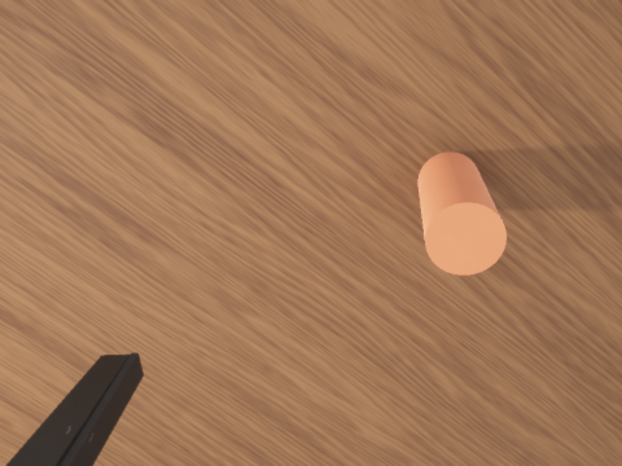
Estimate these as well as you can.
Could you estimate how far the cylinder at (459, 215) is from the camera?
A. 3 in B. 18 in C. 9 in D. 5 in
C
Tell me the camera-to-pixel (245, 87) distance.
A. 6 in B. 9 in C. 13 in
C
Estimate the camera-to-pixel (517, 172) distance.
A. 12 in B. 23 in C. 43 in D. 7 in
A
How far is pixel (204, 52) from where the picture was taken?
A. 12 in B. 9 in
A
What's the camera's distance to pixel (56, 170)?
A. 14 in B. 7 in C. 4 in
A
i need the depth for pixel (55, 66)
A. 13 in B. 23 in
A
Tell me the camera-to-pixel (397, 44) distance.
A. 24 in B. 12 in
B
